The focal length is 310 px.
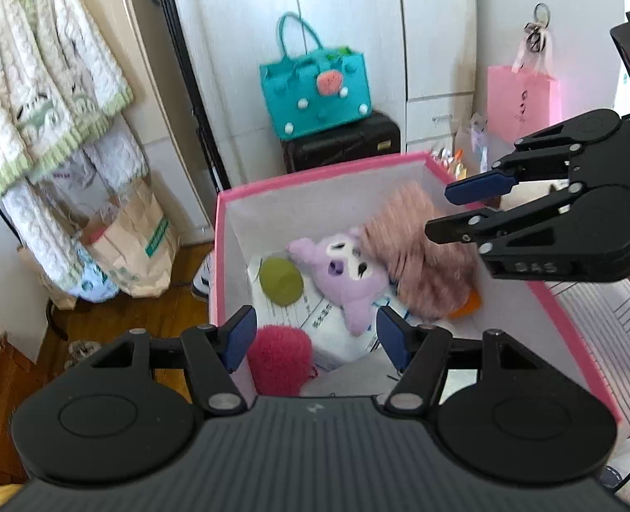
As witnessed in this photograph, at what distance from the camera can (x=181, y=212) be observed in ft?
3.993

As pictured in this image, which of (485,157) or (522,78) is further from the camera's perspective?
(485,157)

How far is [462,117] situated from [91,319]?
186.4cm

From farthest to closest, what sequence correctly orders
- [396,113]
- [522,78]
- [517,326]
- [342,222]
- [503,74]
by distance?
[396,113], [503,74], [522,78], [342,222], [517,326]

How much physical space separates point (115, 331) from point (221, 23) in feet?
3.926

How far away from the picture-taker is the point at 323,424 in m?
0.052

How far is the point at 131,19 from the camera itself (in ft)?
2.105

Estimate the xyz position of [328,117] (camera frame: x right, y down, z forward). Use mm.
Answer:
(39, -394, 820)

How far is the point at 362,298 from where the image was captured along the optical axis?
26.0cm

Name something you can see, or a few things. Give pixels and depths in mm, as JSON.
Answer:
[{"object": "purple plush", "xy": [349, 275], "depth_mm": 265}, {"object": "pink bag", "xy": [523, 100], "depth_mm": 729}, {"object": "green ball", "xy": [281, 281], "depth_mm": 288}, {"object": "red fluffy toy", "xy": [279, 360], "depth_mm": 218}, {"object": "black case", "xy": [341, 146], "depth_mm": 843}, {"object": "pink box", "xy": [312, 173], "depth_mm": 273}]

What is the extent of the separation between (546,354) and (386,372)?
121mm

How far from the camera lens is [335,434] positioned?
0.162 feet

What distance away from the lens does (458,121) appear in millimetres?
1136

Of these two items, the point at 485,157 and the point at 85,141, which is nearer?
the point at 85,141

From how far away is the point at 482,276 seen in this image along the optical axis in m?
0.233

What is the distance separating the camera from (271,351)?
22.0cm

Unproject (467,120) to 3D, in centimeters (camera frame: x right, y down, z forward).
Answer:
(65.6, -57.0, 111.8)

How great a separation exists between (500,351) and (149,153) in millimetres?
1218
